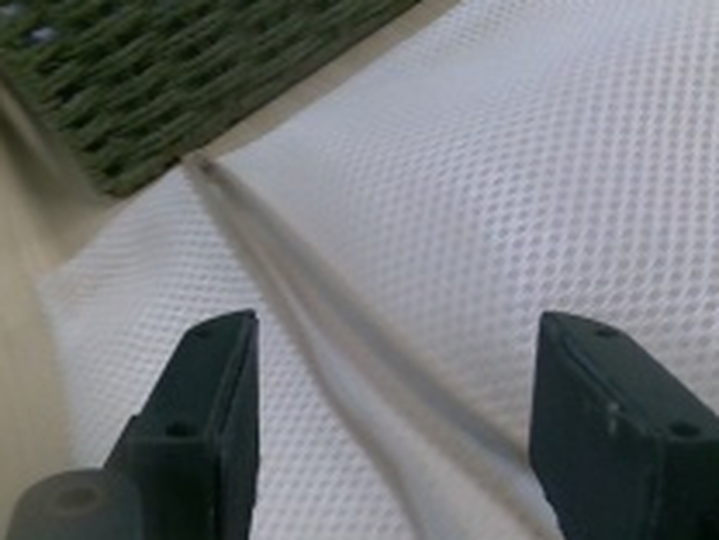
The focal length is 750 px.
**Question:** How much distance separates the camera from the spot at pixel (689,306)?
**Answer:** roughly 17.6 cm

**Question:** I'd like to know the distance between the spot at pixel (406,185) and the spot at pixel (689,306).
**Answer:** roughly 8.6 cm

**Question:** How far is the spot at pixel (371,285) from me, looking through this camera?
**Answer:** roughly 20.8 cm

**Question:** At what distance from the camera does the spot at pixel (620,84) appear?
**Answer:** roughly 22.5 cm

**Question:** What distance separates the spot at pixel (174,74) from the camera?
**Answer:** roughly 29.3 cm

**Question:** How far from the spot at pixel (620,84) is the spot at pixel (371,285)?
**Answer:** roughly 9.4 cm

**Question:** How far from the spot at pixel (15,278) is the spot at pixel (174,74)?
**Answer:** roughly 10.3 cm

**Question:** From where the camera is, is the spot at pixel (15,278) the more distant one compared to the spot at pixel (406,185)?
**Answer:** yes

